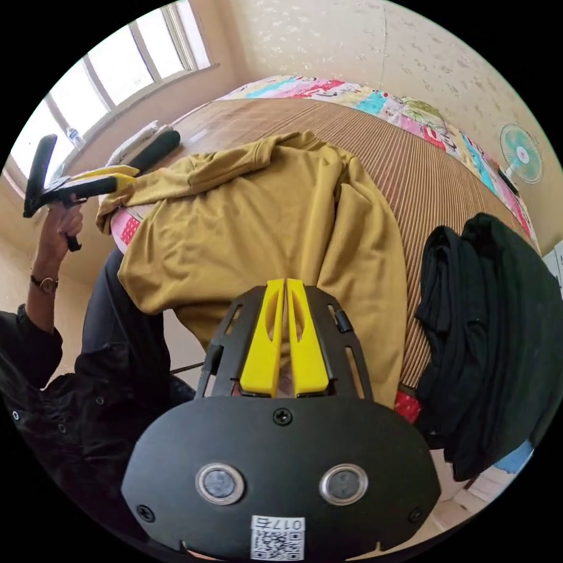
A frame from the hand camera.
Guess how far point x=210, y=275 is from the lens.
About 230mm.
From where this photo was taken, how far away is point x=322, y=369?
About 64mm.
Quick one: depth of point x=350, y=293?
About 223mm.
Point x=405, y=339 — depth?
About 201mm.
Now find how far point x=322, y=369 is from point x=350, y=293.
About 179mm.
how far between point x=416, y=395 and point x=233, y=186
About 470mm.
